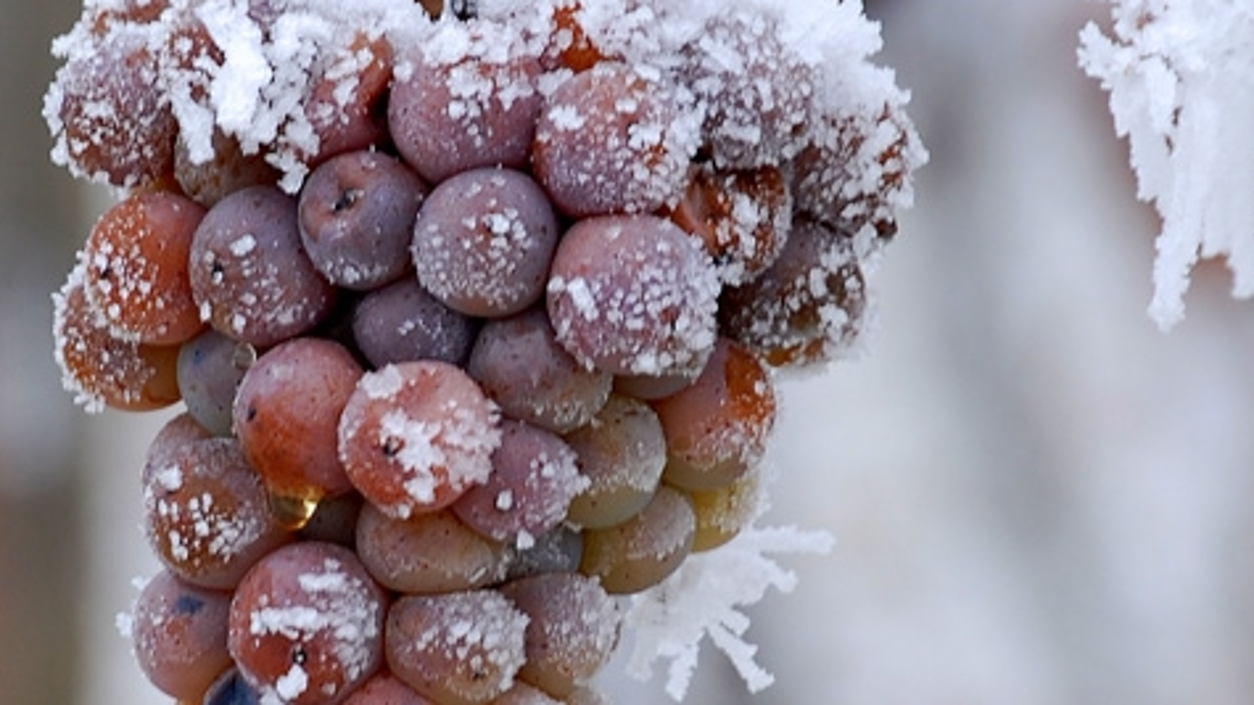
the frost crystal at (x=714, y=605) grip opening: 0.5 inches.
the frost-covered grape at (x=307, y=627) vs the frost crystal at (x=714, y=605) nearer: The frost-covered grape.
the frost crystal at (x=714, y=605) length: 0.8 inches.
